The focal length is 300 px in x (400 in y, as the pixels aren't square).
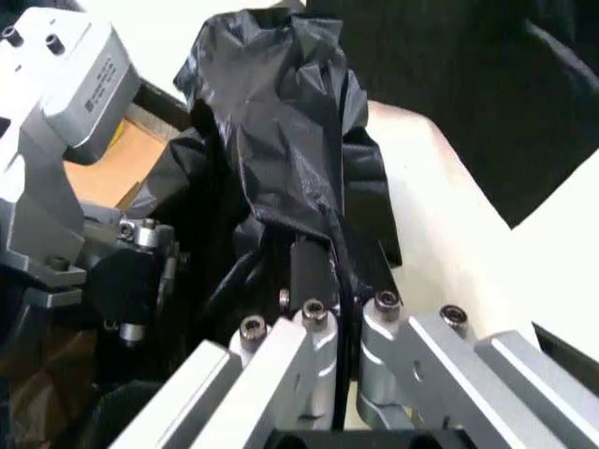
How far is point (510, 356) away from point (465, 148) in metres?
0.311

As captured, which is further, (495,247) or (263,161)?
(495,247)

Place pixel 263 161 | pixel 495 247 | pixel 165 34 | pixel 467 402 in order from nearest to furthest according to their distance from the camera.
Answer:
1. pixel 467 402
2. pixel 263 161
3. pixel 495 247
4. pixel 165 34

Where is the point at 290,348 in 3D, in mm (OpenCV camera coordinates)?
(-1, 22, 74)

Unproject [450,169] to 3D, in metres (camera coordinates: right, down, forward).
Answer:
(0.184, -0.049, 0.358)

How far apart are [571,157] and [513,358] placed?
263 millimetres

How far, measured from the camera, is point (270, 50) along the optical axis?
156 millimetres

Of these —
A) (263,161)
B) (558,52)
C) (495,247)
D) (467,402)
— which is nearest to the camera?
(467,402)

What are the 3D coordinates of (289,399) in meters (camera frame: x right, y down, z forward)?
(-0.001, 0.031, 0.071)

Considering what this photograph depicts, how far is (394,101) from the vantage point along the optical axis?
367 mm

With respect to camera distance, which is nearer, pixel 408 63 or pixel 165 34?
pixel 408 63

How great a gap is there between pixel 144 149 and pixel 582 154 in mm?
535

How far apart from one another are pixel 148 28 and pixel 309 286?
52.7cm

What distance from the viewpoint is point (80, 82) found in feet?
0.386

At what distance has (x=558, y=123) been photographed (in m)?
0.252

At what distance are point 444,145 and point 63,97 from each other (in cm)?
36.7

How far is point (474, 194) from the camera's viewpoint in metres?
0.344

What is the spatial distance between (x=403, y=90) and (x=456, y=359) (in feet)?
1.087

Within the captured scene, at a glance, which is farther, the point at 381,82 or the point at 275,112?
the point at 381,82

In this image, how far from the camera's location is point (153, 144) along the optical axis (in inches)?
19.41

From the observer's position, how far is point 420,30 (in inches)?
12.05

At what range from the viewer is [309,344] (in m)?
0.080

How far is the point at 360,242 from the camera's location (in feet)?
0.377
